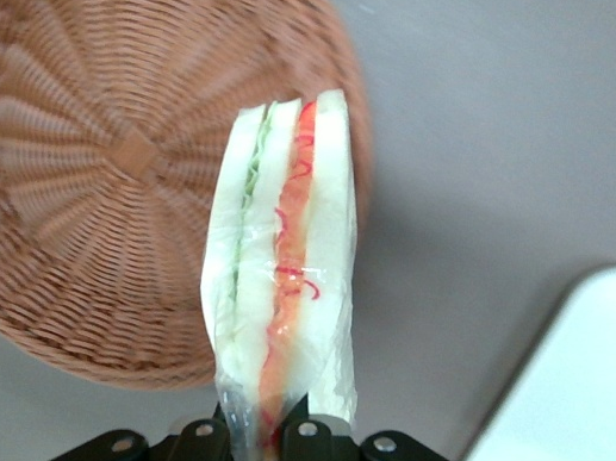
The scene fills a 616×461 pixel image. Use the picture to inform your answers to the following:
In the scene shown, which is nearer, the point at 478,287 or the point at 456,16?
the point at 456,16

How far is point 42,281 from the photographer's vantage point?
1.052ft

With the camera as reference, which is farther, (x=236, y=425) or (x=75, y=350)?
(x=75, y=350)

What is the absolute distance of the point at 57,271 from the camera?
0.33 metres

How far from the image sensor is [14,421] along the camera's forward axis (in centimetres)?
38.9

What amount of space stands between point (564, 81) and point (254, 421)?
0.26 m

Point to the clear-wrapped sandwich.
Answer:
(284,253)

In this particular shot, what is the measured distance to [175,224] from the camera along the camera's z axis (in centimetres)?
31.0

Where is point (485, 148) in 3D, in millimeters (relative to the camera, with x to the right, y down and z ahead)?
(109, -50, 285)

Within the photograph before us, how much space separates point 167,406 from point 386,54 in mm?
306

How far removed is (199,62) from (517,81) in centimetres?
18.9

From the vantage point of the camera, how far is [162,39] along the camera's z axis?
0.923ft

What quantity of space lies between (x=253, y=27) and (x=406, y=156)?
0.12m

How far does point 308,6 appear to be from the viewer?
22.5 cm

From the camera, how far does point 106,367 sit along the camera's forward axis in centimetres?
29.6

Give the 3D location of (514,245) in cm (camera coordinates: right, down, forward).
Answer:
(13.3, 1.0, 29.7)

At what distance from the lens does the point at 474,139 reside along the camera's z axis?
0.933 feet

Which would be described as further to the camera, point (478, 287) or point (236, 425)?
point (478, 287)
